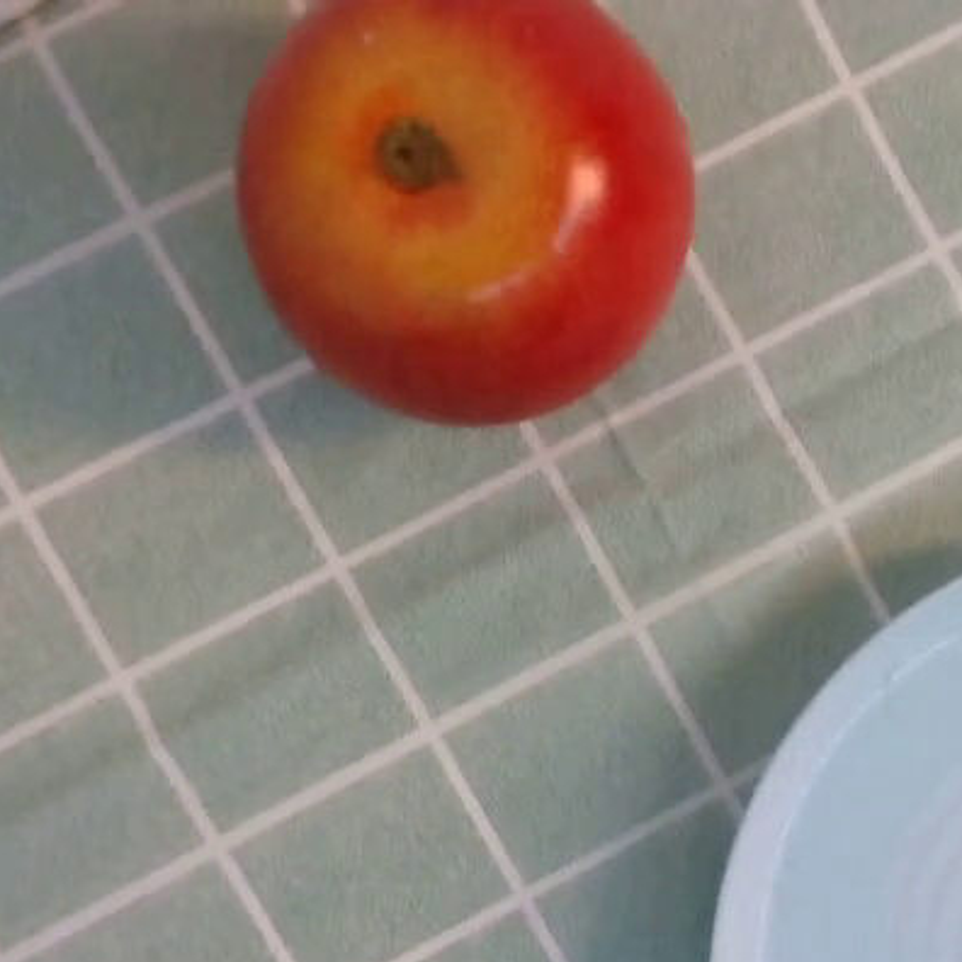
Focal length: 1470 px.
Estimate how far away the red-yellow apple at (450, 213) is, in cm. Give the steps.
Real size ≈ 7.7 cm
Edges: (239, 213), (693, 213)
Size in pixels = 693 - 239 = 454 px
Depth = focal length · real size / size in pixels = 1470 · 7.7 / 454 = 24.9 cm
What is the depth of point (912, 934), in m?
0.306
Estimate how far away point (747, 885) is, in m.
0.298
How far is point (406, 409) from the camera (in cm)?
25.6
